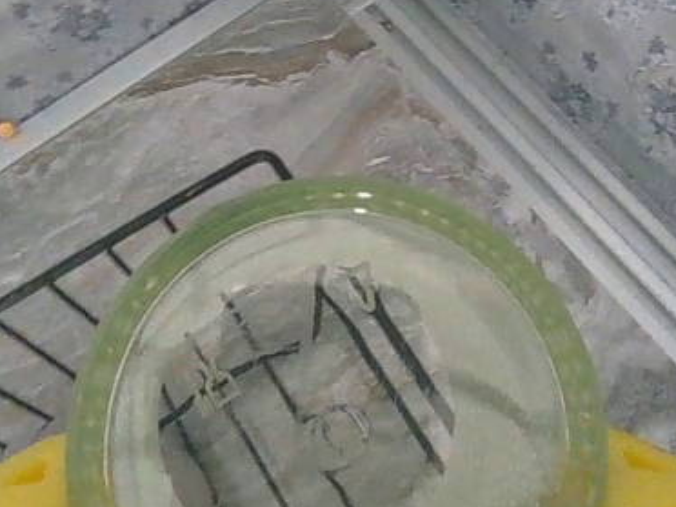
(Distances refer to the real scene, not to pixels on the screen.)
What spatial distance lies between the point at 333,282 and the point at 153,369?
0.024m

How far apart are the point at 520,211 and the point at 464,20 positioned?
0.524 ft

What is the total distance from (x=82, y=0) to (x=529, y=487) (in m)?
0.408

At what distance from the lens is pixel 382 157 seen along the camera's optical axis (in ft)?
1.333

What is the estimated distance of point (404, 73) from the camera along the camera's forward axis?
42.4cm

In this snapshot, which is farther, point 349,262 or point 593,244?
point 593,244

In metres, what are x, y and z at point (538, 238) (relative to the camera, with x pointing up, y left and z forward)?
(0.008, -0.108, 0.387)

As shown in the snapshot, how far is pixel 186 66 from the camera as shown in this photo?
43.4 cm

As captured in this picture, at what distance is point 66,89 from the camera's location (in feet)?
1.477

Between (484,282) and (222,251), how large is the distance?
2.9cm

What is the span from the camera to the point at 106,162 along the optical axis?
1.368 feet

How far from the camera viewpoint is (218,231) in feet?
0.254

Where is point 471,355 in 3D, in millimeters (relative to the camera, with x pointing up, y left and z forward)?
(-12, -16, 85)

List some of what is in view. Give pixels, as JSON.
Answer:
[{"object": "clear glass", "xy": [337, 391]}]

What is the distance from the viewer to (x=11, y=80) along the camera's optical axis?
0.417 metres

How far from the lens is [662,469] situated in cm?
7.9

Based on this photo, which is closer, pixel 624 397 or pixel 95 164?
pixel 624 397

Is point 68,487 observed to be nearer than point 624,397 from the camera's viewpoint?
Yes
